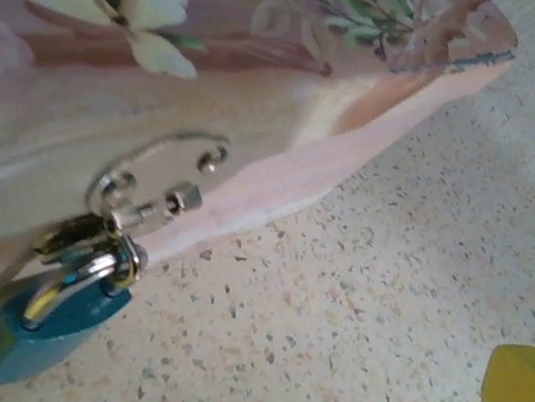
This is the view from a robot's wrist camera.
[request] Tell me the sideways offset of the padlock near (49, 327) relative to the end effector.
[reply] Left: 2.9 cm.
